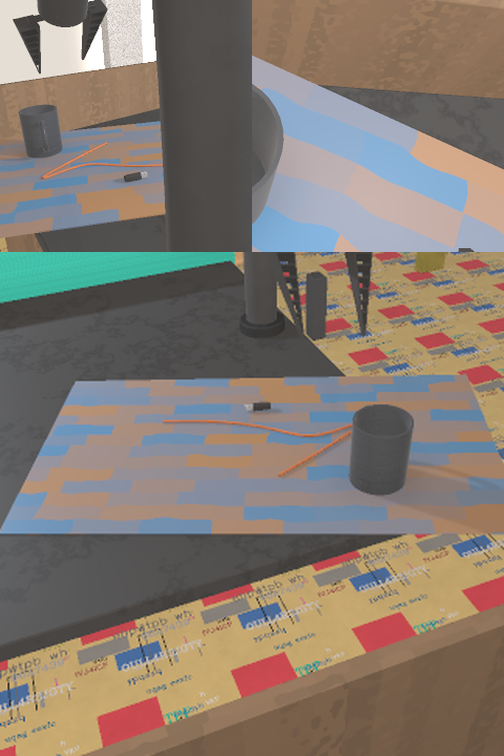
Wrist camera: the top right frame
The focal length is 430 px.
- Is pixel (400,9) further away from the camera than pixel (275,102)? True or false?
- True
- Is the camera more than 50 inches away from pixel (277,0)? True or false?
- False
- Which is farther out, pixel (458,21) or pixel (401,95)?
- Pixel (458,21)
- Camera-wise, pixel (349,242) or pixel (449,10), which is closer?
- Pixel (349,242)
